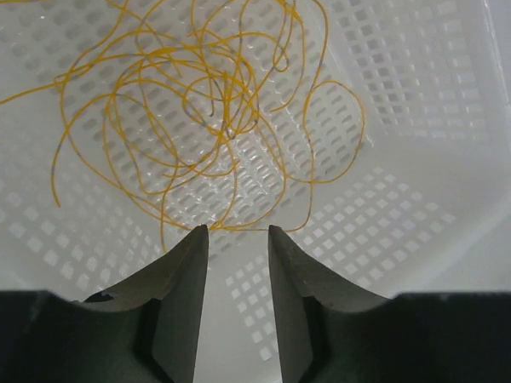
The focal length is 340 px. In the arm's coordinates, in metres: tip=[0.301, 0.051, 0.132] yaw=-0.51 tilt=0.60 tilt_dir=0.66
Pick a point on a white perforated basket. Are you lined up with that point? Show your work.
White perforated basket: pixel (415, 219)
Spot straight below the gripper: (199, 166)
Error right in the image ~ 0.141 m
Error up in the image ~ -0.030 m
Image right, in the arm's axes = (cos(yaw), sin(yaw)) = (cos(-0.51), sin(-0.51)) = (0.873, -0.488)
Image up, in the arm's axes = (-sin(yaw), cos(yaw)) = (0.488, 0.873)
Move = error right * image right + error up * image up = 0.141 * (0.873, -0.488) + (-0.030) * (0.488, 0.873) = (0.108, -0.095) m
Goal = tip + move = (0.301, 0.051) + (0.108, -0.095) = (0.409, -0.044) m
Distance to move = sqrt(0.108**2 + (-0.095)**2) = 0.144 m
Lined up (within 0.02 m)? 0.144 >= 0.02, so no
